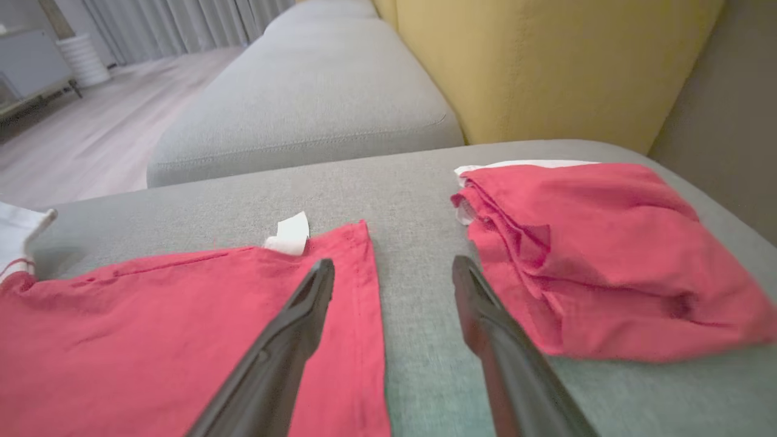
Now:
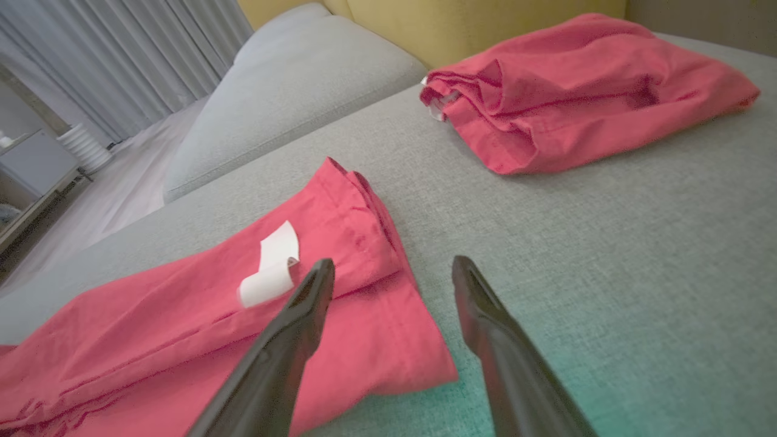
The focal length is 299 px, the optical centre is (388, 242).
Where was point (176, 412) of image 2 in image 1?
out of view
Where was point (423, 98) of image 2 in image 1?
[454, 198]
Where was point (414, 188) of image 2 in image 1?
[420, 313]
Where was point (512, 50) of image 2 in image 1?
[560, 192]
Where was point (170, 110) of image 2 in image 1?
[185, 50]
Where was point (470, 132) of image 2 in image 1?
[496, 275]
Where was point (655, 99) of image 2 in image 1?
[689, 311]
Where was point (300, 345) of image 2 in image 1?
on the gripper
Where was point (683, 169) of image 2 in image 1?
[693, 402]
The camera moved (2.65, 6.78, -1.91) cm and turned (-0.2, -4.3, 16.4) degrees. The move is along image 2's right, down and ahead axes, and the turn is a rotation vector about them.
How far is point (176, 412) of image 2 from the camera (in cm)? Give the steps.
In image 1: out of view, so can't triangulate
Estimated depth ≈ 13.7 cm
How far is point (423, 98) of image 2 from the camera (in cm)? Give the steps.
In image 1: (454, 198)
Lens distortion: small
With the camera's turn undone = (454, 198) rotated by (0.2, 4.3, -16.4) degrees = (462, 176)
Parallax in y = 176 - 98 = 78 px
Pixels from centre = 176 - 242 = -66 px
Depth = (focal length · move down - pixels from centre · move ahead) / parallax = (299 · 6.78 - (-66) · (-1.91)) / 78 = (2027.22 - 126.06) / 78 = 1901.16 / 78 = 24.4 cm
